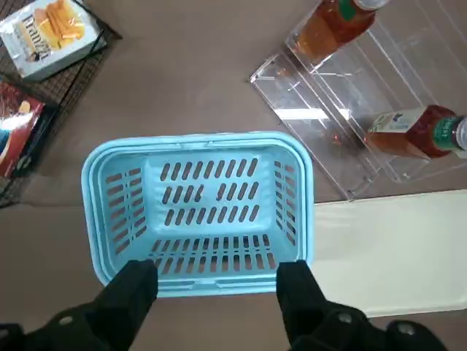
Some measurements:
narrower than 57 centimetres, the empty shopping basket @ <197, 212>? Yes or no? Yes.
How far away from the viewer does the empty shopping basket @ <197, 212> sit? 57.8 centimetres.
